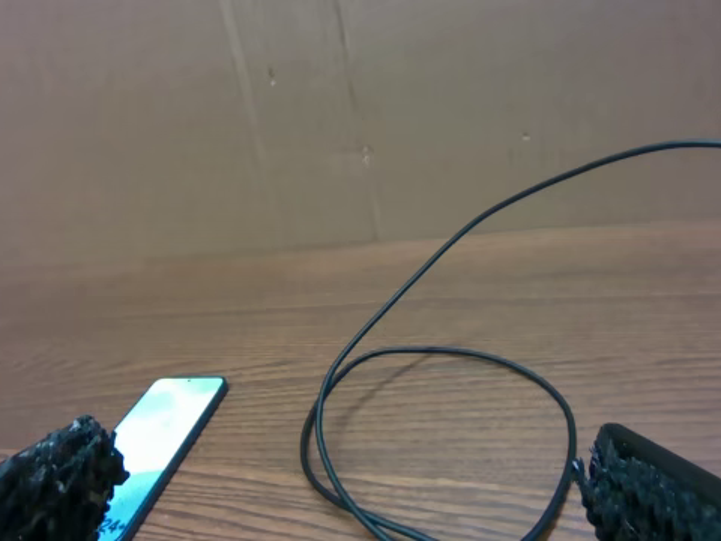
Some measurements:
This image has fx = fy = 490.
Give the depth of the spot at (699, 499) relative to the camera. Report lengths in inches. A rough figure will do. 3
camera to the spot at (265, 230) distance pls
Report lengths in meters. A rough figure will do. 0.69
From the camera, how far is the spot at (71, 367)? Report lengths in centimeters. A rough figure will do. 51
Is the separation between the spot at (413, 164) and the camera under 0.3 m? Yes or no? No.
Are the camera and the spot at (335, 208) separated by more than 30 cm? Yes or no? Yes.
